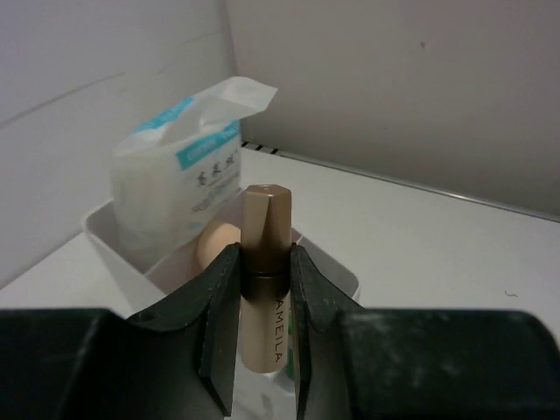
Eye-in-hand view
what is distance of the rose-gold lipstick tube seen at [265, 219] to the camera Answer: 13.1 centimeters
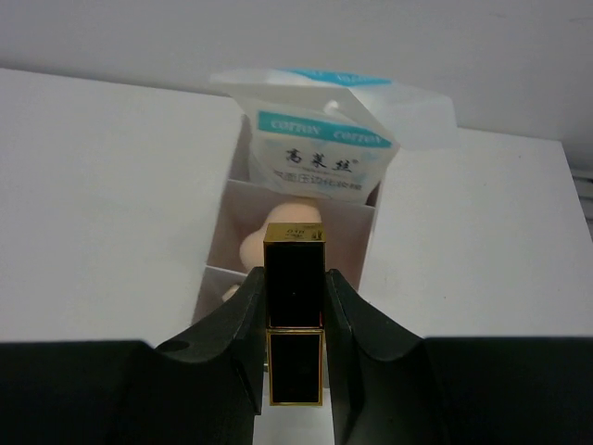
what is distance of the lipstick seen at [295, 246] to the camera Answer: 12.8 centimeters
